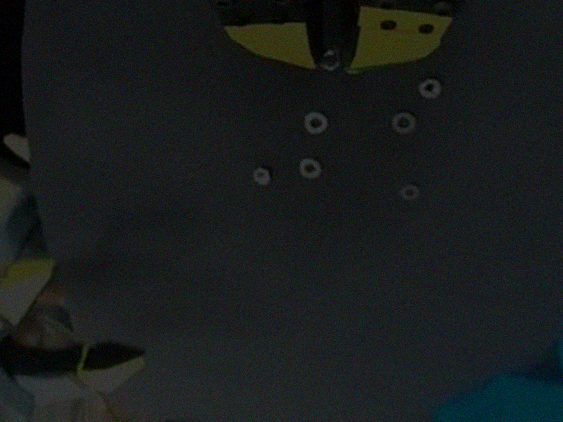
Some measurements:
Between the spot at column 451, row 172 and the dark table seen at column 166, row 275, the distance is one hundred ninety-six millimetres.
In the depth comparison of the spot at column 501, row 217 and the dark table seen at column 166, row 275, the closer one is the spot at column 501, row 217.
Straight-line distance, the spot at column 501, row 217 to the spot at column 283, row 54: one hundred thirty-nine millimetres.
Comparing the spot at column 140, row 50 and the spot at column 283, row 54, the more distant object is the spot at column 140, row 50.
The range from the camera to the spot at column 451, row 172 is one hundred fifty-six millimetres.
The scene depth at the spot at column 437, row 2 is sixty-six millimetres.
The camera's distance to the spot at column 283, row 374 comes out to three hundred seventeen millimetres.
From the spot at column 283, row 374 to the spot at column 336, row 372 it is fifty-two millimetres.
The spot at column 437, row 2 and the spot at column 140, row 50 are one hundred thirty-one millimetres apart.
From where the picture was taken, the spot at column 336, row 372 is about two hundred ninety-six millimetres away.
